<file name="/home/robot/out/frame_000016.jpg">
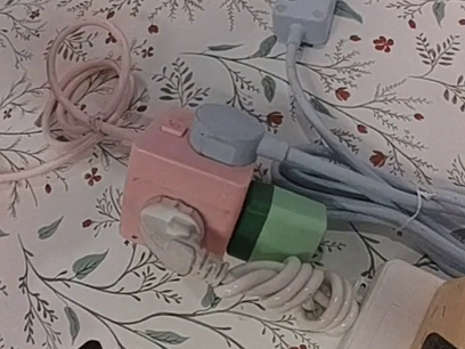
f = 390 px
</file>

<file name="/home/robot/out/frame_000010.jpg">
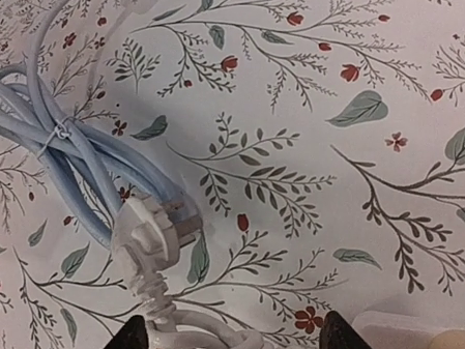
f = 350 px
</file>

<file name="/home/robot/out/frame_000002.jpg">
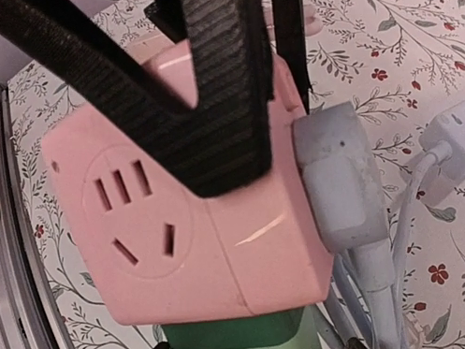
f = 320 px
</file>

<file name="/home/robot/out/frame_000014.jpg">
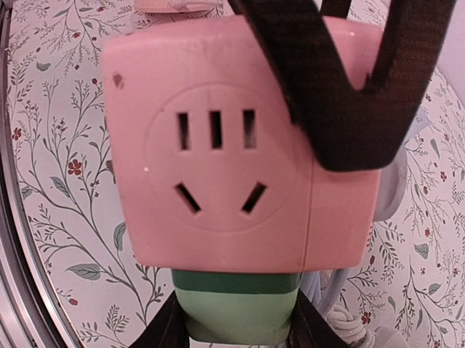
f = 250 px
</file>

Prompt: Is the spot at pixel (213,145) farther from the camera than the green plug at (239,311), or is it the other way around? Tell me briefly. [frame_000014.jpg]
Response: Looks like the green plug at (239,311).

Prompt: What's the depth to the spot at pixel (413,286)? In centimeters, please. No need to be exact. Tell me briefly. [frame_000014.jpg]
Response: The spot at pixel (413,286) sits about 22 cm away.

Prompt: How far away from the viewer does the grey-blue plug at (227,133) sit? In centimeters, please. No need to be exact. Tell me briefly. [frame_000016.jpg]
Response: 18 cm from the camera.

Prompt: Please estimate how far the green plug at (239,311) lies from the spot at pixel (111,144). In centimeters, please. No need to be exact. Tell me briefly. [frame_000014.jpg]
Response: 6 cm or so.

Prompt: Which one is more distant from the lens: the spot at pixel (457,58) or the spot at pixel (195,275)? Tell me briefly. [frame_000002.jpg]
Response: I think the spot at pixel (457,58).

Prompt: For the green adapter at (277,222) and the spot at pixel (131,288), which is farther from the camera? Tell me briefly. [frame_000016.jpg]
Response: My answer is the spot at pixel (131,288).

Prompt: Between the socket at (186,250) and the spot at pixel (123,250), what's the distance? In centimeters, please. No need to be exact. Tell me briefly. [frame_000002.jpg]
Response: About 2 cm apart.

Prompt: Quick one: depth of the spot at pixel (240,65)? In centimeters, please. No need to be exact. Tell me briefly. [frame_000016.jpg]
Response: Around 29 cm.

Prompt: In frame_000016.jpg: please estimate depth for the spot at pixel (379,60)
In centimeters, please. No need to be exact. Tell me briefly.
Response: That's 28 cm.

